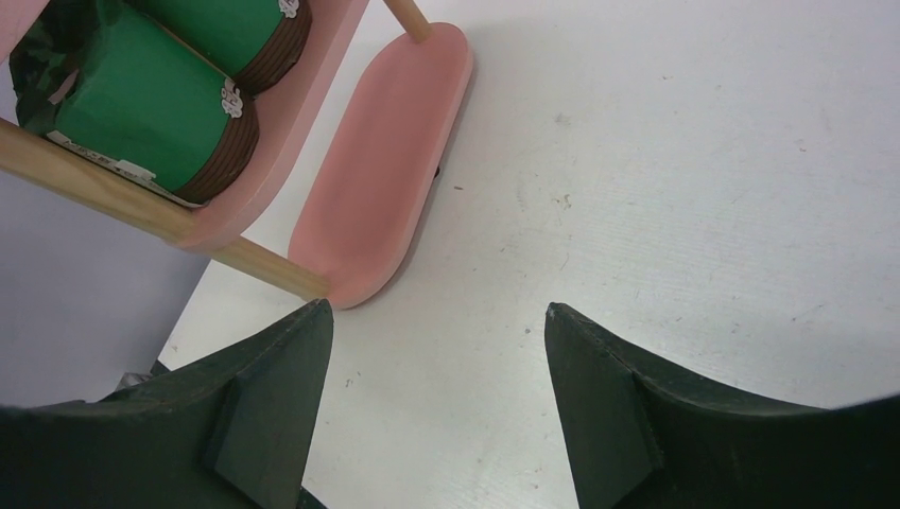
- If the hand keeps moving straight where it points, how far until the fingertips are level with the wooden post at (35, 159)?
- About 6.0 inches
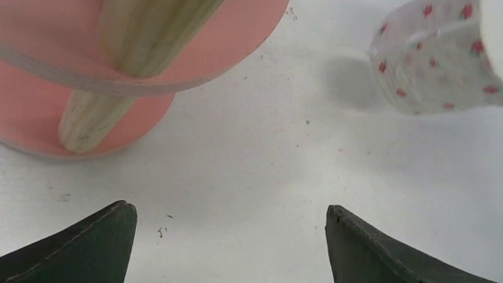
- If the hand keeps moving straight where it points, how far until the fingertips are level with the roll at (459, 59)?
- About 6.4 inches
